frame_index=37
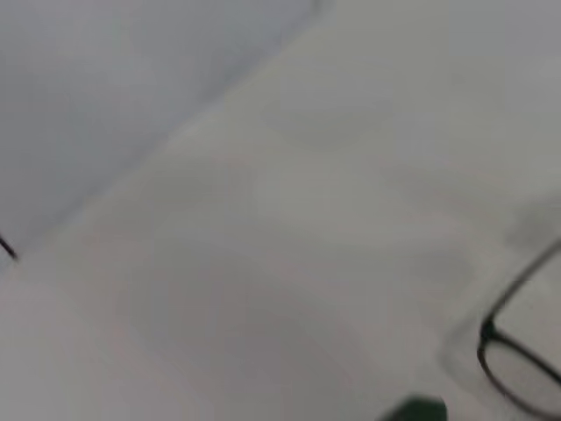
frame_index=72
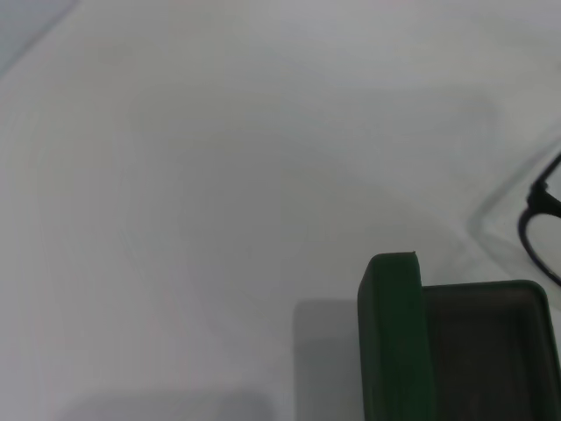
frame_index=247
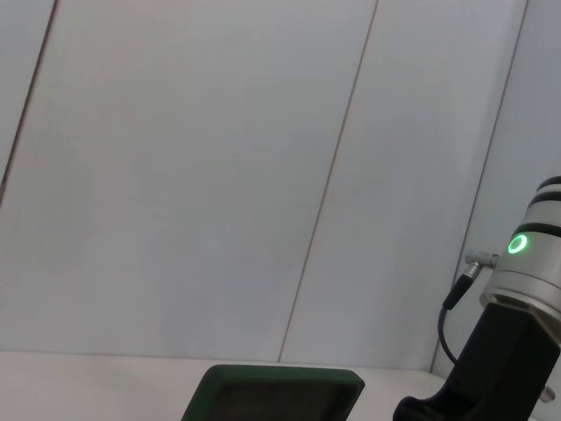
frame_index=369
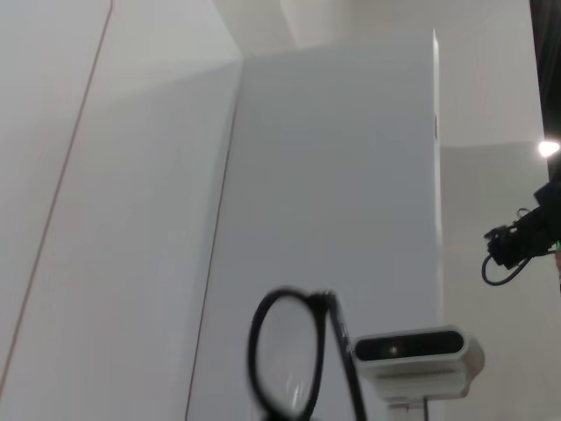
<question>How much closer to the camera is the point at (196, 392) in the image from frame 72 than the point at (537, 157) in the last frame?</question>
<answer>55.8 inches</answer>
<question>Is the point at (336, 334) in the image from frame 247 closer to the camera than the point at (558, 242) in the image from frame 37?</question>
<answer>no</answer>
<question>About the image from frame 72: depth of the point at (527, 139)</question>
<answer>11.9 inches</answer>
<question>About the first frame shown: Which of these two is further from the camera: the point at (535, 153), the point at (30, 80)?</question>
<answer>the point at (535, 153)</answer>
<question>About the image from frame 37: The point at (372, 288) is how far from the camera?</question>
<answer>14.8 inches</answer>
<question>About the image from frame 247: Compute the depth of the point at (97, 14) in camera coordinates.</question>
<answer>20.3 inches</answer>
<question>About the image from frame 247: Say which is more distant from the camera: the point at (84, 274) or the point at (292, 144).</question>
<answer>the point at (292, 144)</answer>
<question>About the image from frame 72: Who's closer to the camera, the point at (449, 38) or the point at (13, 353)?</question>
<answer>the point at (13, 353)</answer>
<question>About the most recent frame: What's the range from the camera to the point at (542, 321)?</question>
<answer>58.8 inches</answer>
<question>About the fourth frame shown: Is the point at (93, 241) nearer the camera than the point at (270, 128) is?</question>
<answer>yes</answer>
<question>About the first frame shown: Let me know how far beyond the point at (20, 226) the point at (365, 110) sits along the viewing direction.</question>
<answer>3.2 inches</answer>
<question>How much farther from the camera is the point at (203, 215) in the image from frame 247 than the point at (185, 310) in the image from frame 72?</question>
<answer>13.3 inches</answer>
